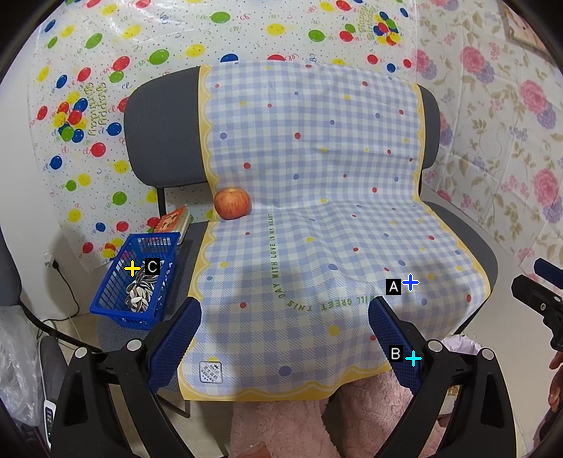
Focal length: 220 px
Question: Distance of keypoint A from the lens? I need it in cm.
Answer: 30.6 centimeters

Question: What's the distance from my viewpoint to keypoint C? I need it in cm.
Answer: 30.9 centimeters

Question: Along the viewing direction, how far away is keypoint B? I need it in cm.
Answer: 6.0 centimeters

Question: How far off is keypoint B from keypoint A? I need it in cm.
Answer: 29.3 centimeters

